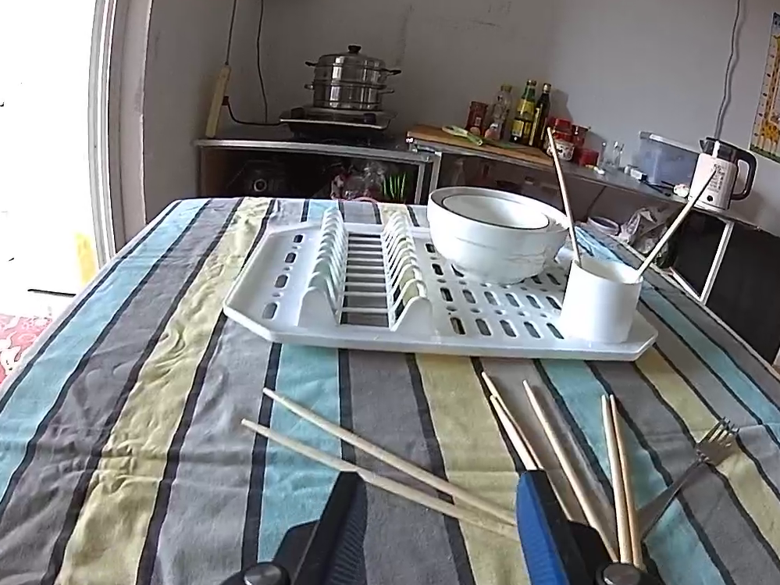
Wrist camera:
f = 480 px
If a robot misplaced the kettle onto the white cup's location, which direction in the image fixes it, left or right? right
Does the right half of the photo contain more or less of the white cup than the left half? more
First claim: the kettle is not nearer the camera than the white cup. Second claim: the white cup is not nearer the camera than the kettle. Which is mistaken, the first claim or the second claim? the second claim
